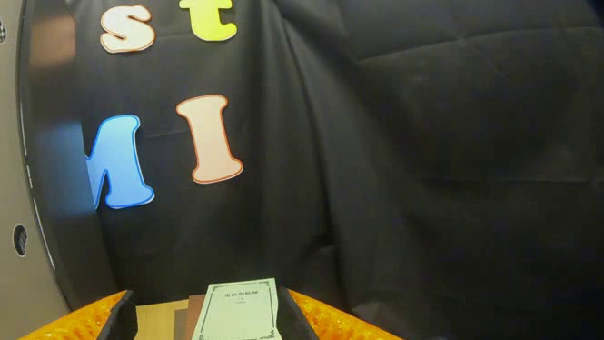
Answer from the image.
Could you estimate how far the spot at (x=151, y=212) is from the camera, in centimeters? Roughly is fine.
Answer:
Approx. 70 centimeters
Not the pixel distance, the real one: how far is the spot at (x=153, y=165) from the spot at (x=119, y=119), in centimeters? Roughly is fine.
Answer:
Approx. 18 centimeters
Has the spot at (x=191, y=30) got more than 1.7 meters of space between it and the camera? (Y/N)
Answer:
N
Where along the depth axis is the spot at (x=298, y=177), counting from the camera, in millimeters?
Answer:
Approx. 813 millimeters
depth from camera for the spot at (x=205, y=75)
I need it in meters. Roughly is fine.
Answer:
Approx. 0.78 meters
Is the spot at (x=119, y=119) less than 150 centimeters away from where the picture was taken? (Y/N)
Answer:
Y
